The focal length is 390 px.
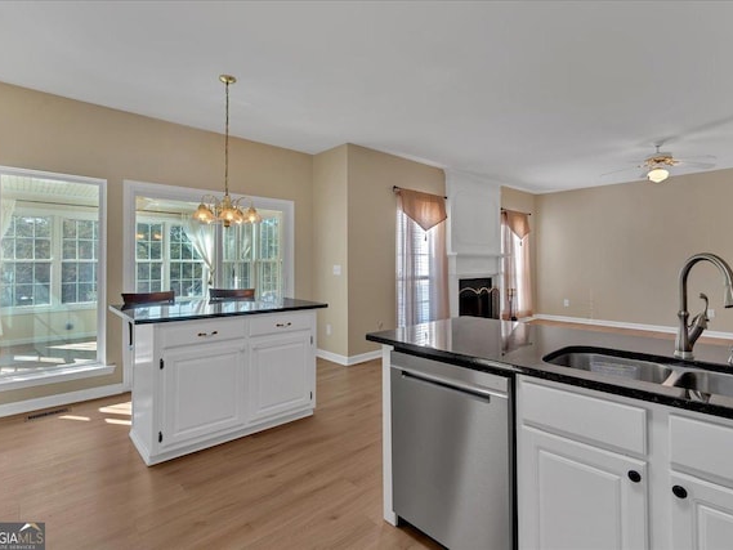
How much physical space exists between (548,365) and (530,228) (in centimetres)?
742

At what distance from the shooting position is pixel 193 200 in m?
4.33

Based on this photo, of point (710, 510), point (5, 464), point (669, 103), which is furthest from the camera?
point (669, 103)

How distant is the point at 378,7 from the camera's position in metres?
2.29

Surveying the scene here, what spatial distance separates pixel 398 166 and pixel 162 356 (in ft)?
13.3

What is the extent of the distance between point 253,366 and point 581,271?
23.0ft

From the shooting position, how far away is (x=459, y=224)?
20.5ft

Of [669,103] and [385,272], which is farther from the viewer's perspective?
[385,272]

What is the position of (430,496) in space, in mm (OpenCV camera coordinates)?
(273, 934, 1630)

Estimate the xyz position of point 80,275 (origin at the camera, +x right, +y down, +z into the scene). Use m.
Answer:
(-2.66, 0.00, 3.68)

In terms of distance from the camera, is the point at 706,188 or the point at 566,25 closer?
the point at 566,25

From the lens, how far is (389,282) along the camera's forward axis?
17.4ft

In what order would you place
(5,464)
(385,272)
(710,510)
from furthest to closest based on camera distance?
(385,272), (5,464), (710,510)

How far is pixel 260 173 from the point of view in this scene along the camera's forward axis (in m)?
4.84

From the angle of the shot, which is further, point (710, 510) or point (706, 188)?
point (706, 188)

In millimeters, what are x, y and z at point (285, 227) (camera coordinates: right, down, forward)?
(-1060, -624, 5115)

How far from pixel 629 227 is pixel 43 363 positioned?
8.52 metres

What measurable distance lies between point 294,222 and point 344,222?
0.73 m

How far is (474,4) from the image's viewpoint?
2.26m

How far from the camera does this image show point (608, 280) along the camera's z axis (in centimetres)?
717

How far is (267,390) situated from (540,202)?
7418 millimetres

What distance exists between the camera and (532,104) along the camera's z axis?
12.1ft

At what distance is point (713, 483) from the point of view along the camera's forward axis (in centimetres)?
98
